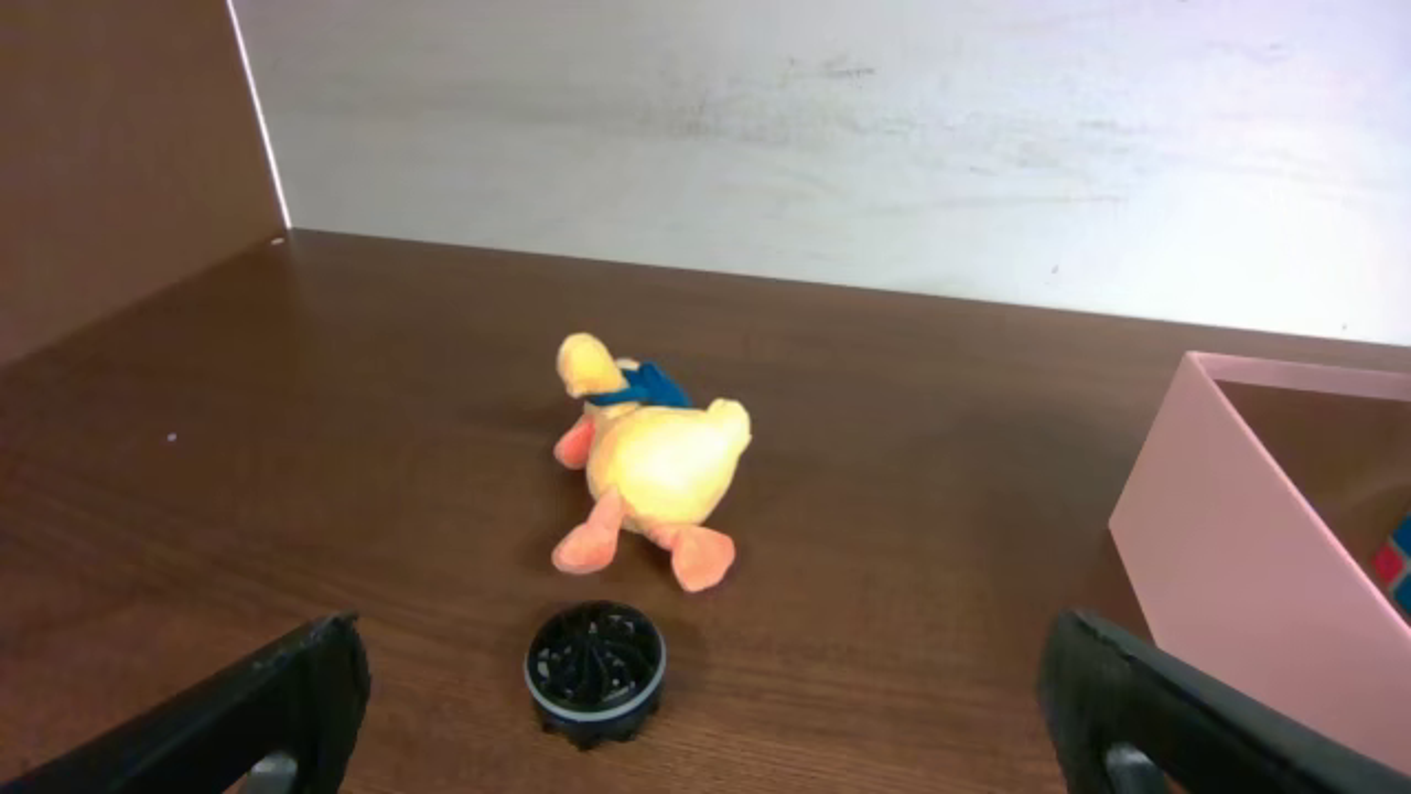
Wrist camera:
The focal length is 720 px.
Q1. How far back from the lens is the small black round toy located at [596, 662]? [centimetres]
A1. 25.9 centimetres.

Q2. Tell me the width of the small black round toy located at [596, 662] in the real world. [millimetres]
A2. 49 millimetres.

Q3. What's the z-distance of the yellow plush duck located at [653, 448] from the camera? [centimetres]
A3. 32.3 centimetres.

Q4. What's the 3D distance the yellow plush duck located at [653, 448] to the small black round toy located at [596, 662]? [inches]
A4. 3.9 inches.

